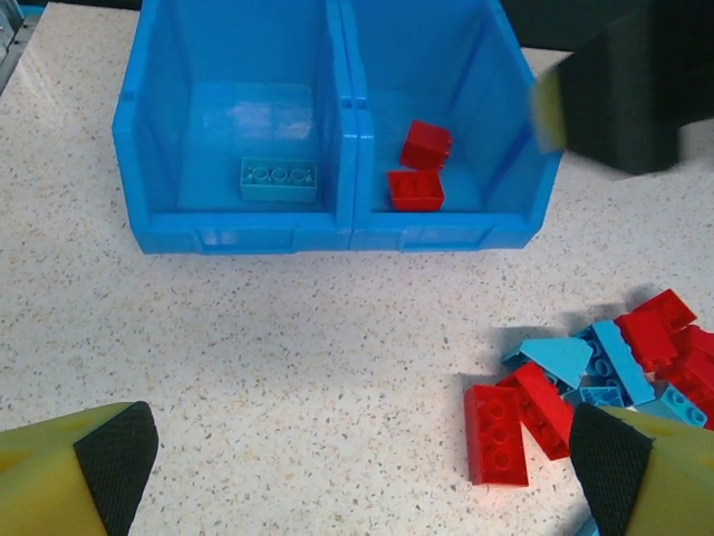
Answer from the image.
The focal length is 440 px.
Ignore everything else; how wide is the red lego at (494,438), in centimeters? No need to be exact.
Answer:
4 cm
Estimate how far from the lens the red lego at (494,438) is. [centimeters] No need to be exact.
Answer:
29 cm
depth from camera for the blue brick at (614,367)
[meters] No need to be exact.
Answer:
0.32 m
